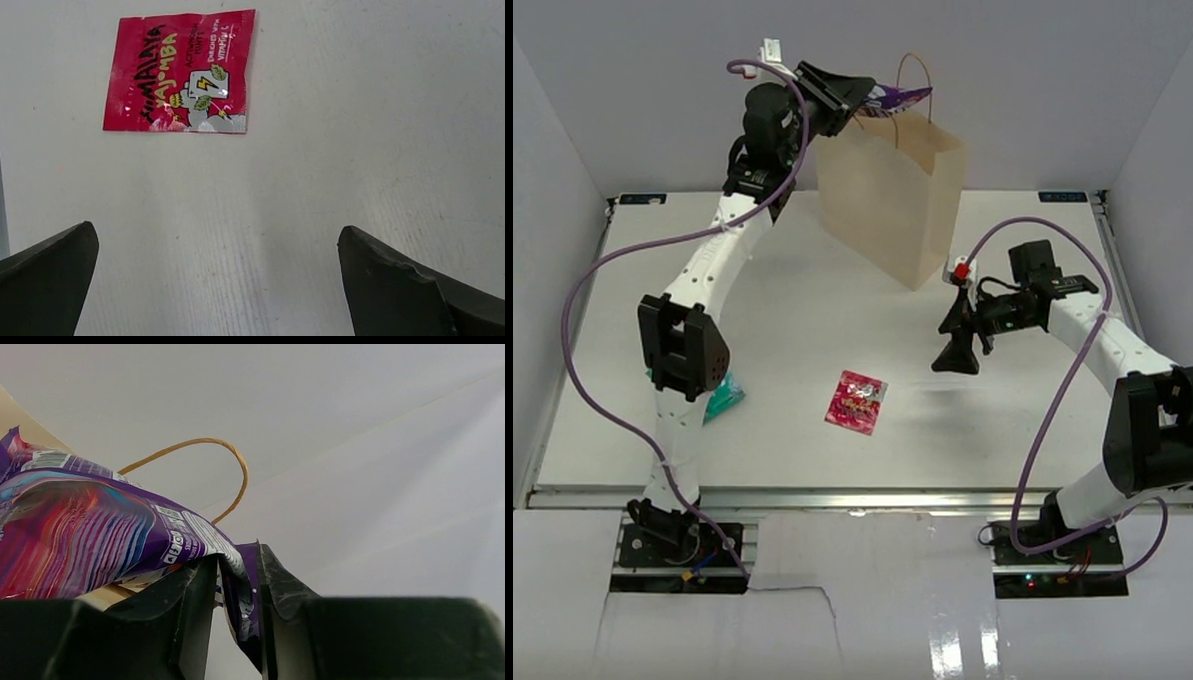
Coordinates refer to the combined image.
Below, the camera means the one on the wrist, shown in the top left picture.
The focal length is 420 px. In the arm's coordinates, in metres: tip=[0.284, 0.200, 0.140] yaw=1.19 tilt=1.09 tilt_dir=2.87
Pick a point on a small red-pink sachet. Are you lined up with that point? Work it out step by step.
Small red-pink sachet: pixel (182, 73)
Where the gripper would land if lowered vertically: (267, 251)
Error right in the image ≈ -0.058 m
Error up in the image ≈ 0.123 m
Image right, in the arm's axes = (cos(yaw), sin(yaw)) = (cos(1.19), sin(1.19)) = (0.372, 0.928)
Image up, in the arm's axes = (-sin(yaw), cos(yaw)) = (-0.928, 0.372)
Move = error right × image right + error up × image up = -0.058 × (0.372, 0.928) + 0.123 × (-0.928, 0.372) = (-0.136, -0.008) m
Goal = tip + move = (0.284, 0.200) + (-0.136, -0.008) = (0.148, 0.192) m
Length of the move = √((-0.136)² + (-0.008)²) = 0.136 m
Lined up (within 0.02 m)? 0.136 ≥ 0.02, so no
